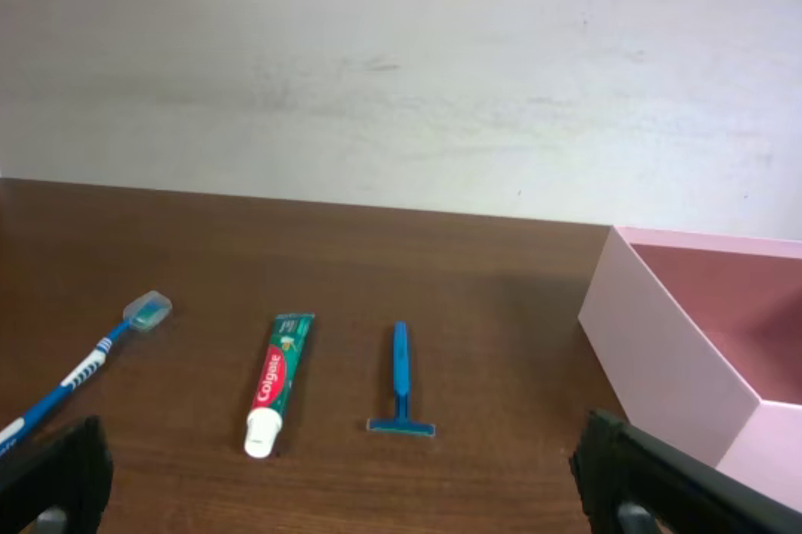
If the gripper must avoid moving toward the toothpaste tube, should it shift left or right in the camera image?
right
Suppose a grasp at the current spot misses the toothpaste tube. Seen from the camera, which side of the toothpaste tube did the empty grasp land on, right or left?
right
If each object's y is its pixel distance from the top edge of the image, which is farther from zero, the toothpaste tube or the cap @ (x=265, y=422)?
the cap
